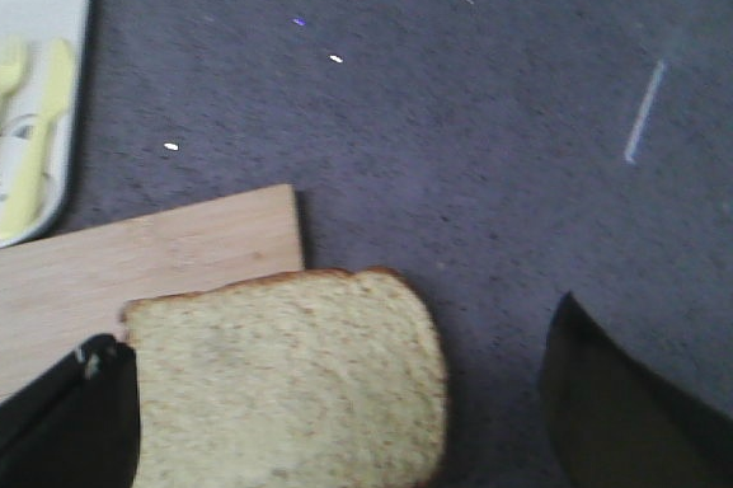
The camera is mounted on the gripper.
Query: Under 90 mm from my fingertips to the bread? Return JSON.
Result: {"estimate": false}
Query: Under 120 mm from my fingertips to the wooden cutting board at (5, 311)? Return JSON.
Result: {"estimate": false}
